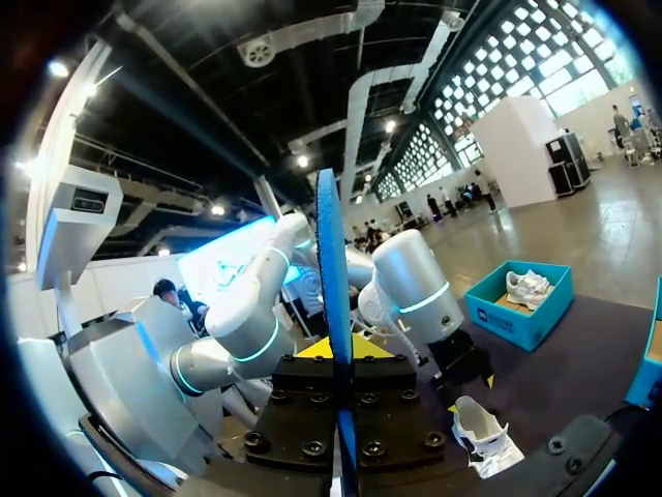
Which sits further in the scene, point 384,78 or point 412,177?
point 412,177

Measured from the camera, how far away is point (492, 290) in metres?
0.792

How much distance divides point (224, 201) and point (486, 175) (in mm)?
8496

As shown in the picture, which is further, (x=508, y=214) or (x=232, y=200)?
(x=232, y=200)

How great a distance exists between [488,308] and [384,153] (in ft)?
26.290

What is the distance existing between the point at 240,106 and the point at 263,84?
72.0 cm

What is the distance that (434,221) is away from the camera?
7.200 metres

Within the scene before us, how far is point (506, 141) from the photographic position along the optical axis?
371.8cm

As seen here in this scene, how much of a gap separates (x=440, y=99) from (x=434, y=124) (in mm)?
1025

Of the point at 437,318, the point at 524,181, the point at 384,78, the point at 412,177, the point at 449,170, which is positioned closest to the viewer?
the point at 437,318

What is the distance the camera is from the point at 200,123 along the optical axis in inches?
128.60

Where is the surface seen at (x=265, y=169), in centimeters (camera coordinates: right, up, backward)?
(-245.0, 260.2, -597.3)

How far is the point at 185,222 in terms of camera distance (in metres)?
5.343

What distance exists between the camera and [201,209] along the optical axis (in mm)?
5495

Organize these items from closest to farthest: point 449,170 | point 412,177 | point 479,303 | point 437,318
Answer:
point 437,318
point 479,303
point 449,170
point 412,177

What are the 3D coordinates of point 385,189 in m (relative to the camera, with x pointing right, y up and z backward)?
(1.453, 2.368, -7.661)

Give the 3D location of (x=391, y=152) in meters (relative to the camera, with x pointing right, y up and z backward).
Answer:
(1.784, 3.963, -7.701)

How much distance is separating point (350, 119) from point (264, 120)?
251.7cm

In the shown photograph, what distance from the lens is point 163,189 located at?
13.556 ft

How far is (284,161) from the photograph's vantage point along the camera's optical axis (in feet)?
20.189

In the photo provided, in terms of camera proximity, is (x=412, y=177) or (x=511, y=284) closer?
(x=511, y=284)

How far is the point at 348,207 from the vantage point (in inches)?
298.07

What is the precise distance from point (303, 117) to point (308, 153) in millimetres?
1540
